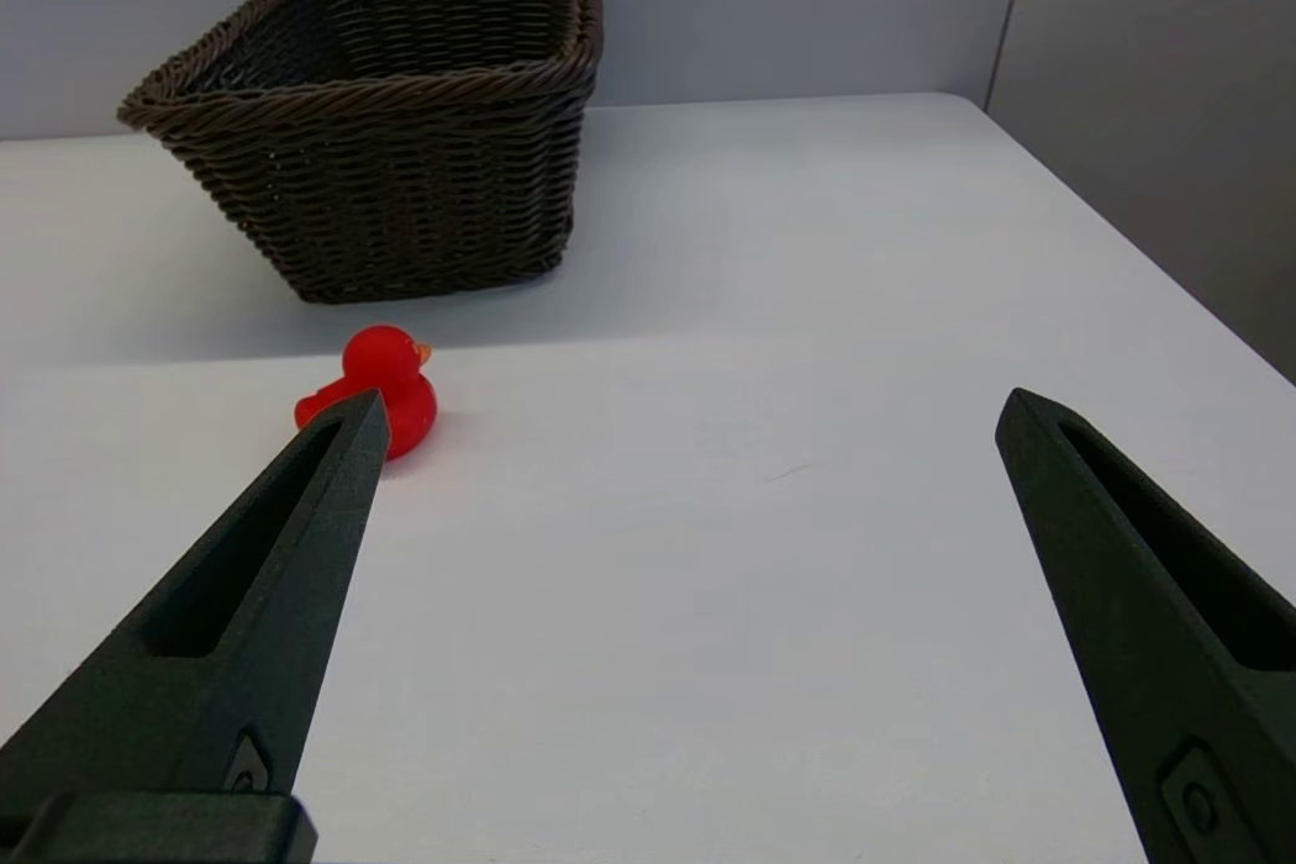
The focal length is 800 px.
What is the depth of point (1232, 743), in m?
0.072
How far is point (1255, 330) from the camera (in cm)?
68.5
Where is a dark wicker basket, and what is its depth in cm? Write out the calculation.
Position in the image: (370, 119)
Endpoints: (170, 151), (578, 151)
Apparent size = 578 − 170 = 408 px
Physical size ≈ 16.3 cm
Distance = focal length × physical size / apparent size = 800 × 16.3 / 408 = 32.0 cm
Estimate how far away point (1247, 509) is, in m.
0.251
